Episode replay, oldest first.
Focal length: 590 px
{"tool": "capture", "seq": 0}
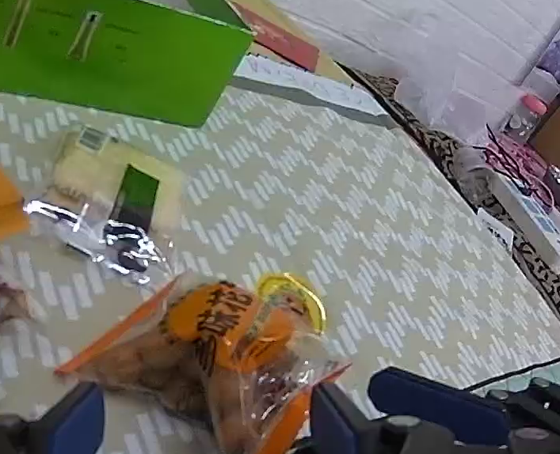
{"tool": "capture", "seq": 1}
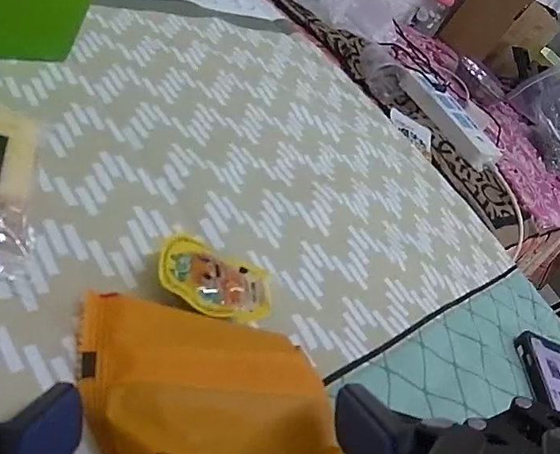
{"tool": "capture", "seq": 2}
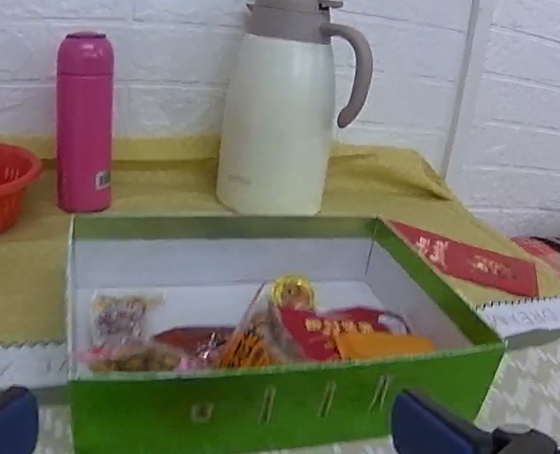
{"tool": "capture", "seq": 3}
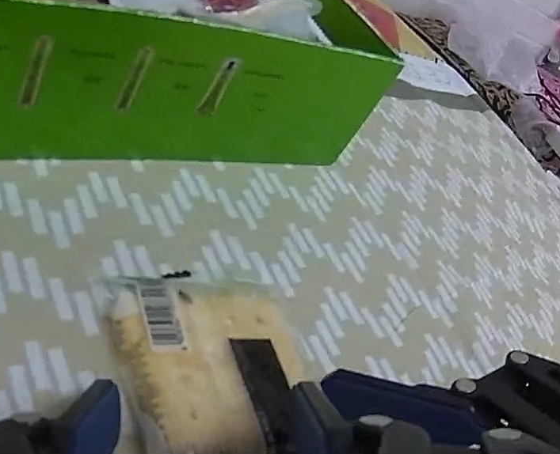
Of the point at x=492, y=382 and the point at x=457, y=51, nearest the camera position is the point at x=492, y=382.
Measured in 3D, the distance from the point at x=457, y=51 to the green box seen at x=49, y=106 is 80.5 cm.
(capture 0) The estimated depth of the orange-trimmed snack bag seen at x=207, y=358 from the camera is 17.4 cm.
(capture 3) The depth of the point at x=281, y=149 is 27.3 cm.
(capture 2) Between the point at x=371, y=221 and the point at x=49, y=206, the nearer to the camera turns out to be the point at x=371, y=221.
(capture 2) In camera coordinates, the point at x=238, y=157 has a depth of 67.6 cm.
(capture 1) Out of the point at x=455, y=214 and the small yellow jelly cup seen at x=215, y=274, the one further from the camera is the point at x=455, y=214.
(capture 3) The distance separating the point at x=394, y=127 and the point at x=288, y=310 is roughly 19.9 cm.
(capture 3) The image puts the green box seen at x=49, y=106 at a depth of 19.1 cm.
